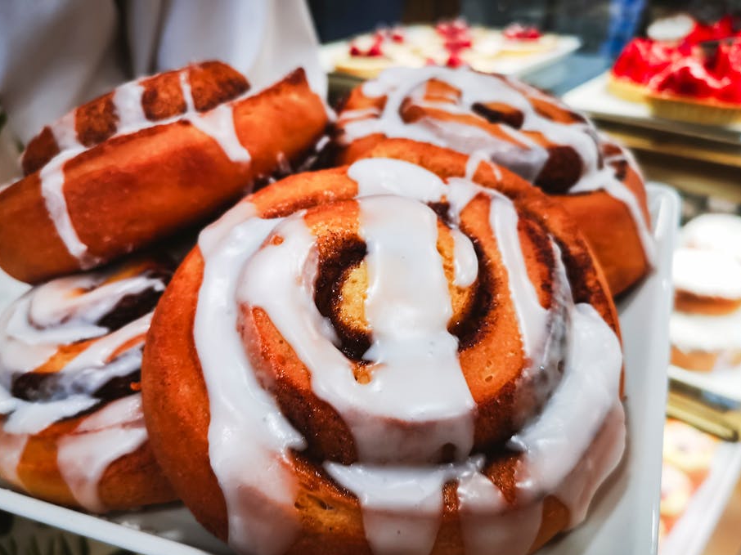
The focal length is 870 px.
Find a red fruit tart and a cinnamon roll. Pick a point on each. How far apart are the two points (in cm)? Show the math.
Red fruit tart: at (708, 90), depth ≈ 54.0 cm
Cinnamon roll: at (388, 373), depth ≈ 24.2 cm
Offset in the image plane ≈ 25.6 cm
Depth offset = 54.0 − 24.2 = 29.8 cm
Distance = √(offset in the image plane² + depth offset²) = √(25.6² + 29.8²) = 39.3 cm
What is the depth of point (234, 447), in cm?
23.8
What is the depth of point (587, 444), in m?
0.248
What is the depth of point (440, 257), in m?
0.263
